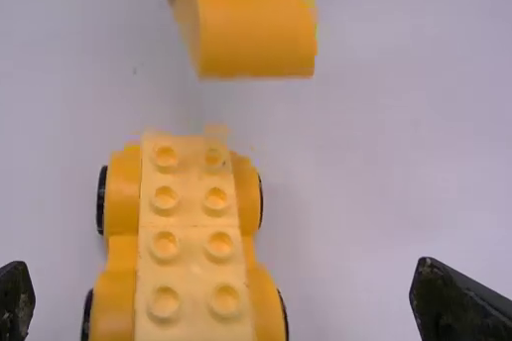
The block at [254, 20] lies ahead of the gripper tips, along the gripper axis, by 2.9 centimetres.
